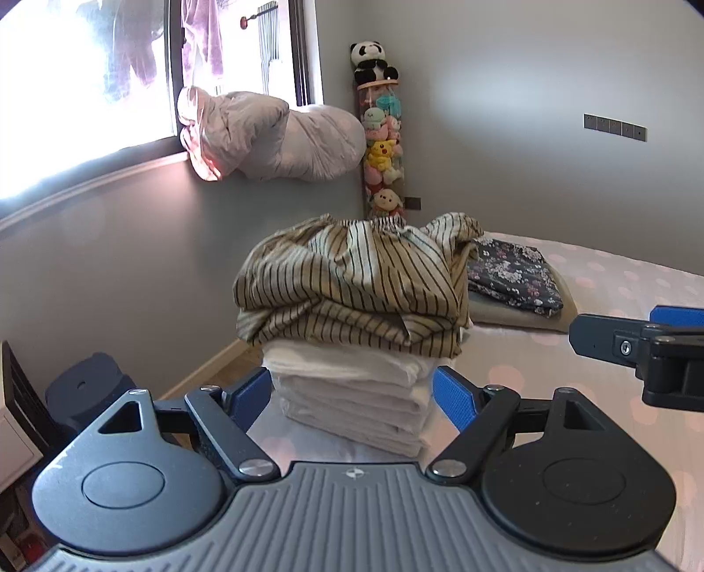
Actual length of the striped beige garment located at column 385, row 284, please. Reply in plain English.
Answer:
I make the striped beige garment located at column 385, row 284 about 28.5 cm.
Which is closer: the dark stool located at column 91, row 384, the striped beige garment located at column 385, row 284? Reply in plain English.
Answer:
It looks like the striped beige garment is nearer.
